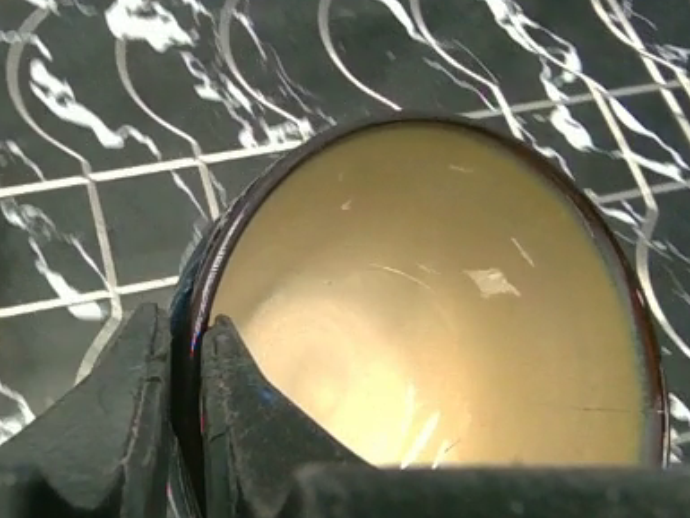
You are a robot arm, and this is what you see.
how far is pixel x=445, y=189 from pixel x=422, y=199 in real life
0.006 metres

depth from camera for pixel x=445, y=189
0.189 metres

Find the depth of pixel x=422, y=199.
0.187 metres

